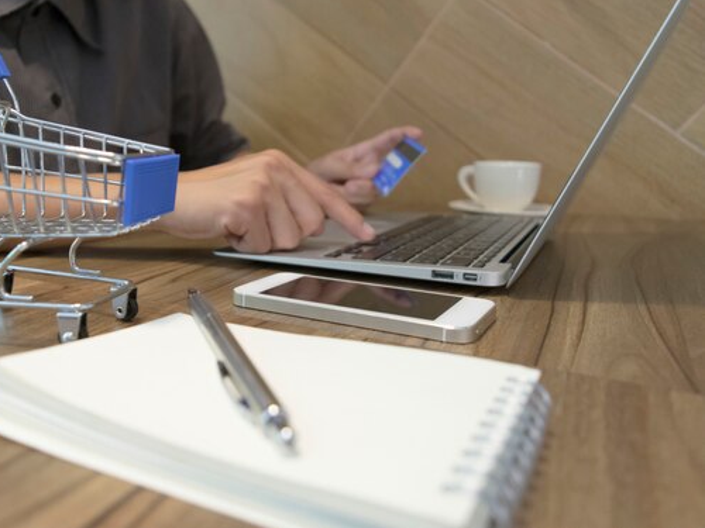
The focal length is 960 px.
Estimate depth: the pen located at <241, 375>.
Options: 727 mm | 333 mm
333 mm
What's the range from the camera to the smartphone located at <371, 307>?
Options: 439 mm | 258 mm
439 mm
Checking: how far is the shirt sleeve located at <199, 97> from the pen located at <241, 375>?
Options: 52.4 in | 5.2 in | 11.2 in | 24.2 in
24.2 in
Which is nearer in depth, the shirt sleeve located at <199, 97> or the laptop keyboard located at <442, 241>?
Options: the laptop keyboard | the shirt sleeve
the laptop keyboard
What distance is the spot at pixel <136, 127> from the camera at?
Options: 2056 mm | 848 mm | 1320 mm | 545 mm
848 mm
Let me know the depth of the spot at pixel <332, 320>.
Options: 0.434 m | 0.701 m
0.434 m
